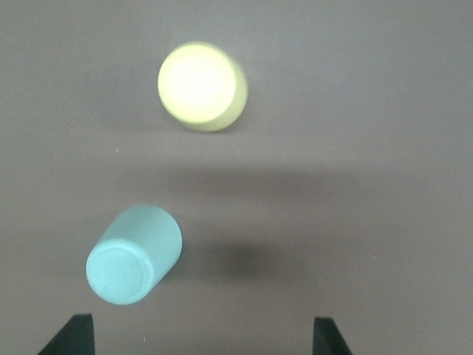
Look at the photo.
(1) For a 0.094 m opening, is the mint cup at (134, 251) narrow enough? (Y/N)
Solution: Y
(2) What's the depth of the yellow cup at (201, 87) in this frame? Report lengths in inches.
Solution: The camera sees the yellow cup at (201, 87) at a depth of 11 in.
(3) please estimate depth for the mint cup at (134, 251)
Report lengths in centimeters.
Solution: The mint cup at (134, 251) sits 30 cm from the camera.
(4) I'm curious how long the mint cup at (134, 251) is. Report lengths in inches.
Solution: The physical length of the mint cup at (134, 251) comes to roughly 4 in.
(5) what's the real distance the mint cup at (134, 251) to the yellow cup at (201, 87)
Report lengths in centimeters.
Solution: The mint cup at (134, 251) and the yellow cup at (201, 87) sit about 14 cm from each other.
